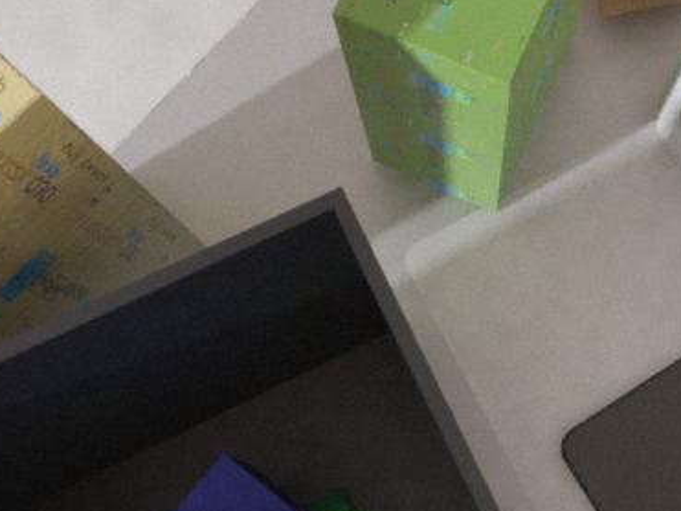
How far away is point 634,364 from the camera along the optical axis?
476 mm

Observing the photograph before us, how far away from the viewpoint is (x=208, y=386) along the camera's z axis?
0.422m

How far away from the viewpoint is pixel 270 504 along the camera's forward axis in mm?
393

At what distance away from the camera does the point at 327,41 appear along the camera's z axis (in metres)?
0.525

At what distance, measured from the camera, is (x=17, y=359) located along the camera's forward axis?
0.284 metres

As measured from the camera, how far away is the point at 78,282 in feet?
1.291

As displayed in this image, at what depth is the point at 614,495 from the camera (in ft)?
1.501

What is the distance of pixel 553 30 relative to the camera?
0.402 m

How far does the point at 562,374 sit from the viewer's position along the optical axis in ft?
1.572
